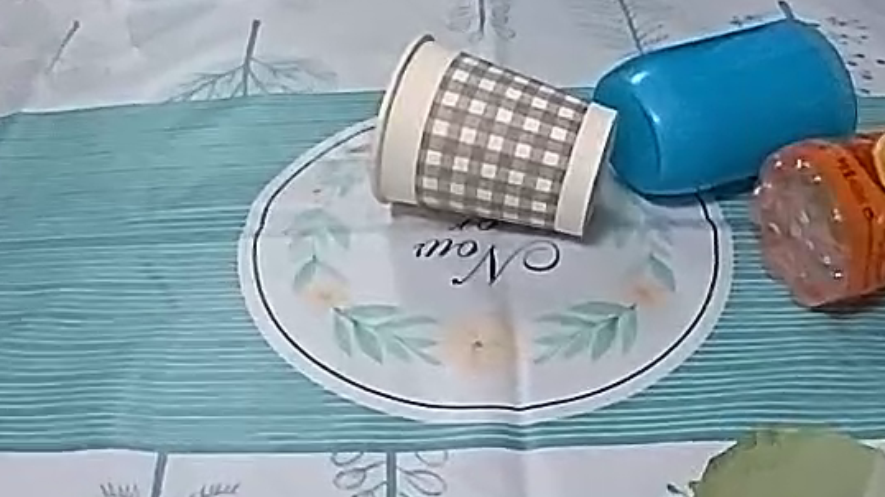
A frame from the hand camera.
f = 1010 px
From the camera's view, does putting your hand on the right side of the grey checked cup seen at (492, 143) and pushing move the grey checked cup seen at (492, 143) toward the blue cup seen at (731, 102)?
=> No
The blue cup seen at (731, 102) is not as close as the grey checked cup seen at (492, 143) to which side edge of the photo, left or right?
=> Left
